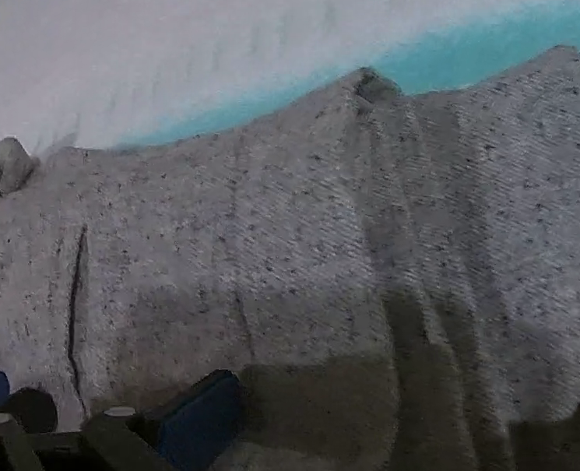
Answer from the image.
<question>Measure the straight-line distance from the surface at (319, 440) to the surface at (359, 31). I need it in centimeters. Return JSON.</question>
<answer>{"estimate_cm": 17.4}</answer>
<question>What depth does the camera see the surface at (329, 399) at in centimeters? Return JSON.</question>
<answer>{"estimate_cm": 12.8}</answer>
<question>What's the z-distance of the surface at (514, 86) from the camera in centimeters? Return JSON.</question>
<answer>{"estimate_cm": 15.2}</answer>
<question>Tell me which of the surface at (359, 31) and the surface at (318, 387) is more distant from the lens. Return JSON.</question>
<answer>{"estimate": "surface at (359, 31)"}</answer>
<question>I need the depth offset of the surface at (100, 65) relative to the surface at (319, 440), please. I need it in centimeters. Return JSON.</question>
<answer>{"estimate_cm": 20.0}</answer>
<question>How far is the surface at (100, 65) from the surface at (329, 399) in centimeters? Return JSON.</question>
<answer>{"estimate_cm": 27.5}</answer>
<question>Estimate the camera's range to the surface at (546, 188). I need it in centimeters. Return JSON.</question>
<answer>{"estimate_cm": 13.7}</answer>
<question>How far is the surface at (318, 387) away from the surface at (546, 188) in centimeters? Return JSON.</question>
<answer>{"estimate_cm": 7.6}</answer>
